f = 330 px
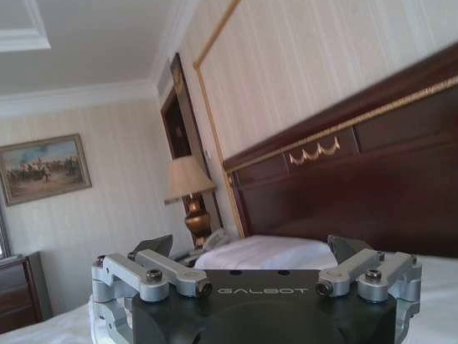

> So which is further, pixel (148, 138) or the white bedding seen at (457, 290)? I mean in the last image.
pixel (148, 138)
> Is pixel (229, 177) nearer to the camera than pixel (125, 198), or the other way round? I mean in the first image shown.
pixel (229, 177)
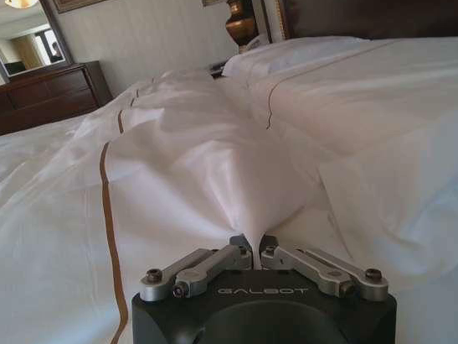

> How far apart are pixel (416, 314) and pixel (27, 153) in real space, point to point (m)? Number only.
1.09
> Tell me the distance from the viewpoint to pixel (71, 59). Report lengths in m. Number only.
3.34
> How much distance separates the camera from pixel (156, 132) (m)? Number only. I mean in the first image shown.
3.87
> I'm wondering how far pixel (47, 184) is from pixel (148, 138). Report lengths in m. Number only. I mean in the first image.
1.15
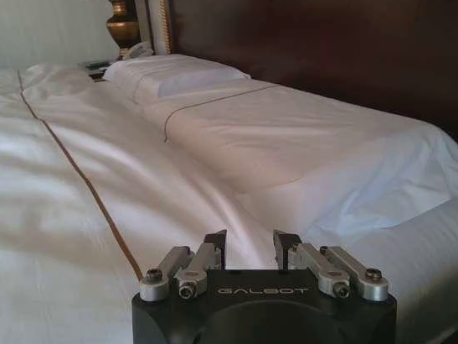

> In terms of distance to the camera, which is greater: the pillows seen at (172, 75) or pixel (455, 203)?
pillows seen at (172, 75)
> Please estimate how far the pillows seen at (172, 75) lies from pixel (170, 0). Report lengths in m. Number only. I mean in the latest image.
0.83
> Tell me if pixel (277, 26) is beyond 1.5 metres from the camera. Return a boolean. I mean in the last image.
false
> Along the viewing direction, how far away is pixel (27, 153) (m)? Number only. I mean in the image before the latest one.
1.01
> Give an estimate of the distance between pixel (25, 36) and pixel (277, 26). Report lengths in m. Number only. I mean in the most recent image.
2.95
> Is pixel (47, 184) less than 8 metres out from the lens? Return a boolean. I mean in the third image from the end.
true
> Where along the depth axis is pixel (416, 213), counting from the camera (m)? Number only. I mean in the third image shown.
0.49
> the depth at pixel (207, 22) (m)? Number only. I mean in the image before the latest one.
3.39
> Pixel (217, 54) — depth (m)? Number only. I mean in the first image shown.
2.11
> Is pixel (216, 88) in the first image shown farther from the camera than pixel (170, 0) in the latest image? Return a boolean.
true
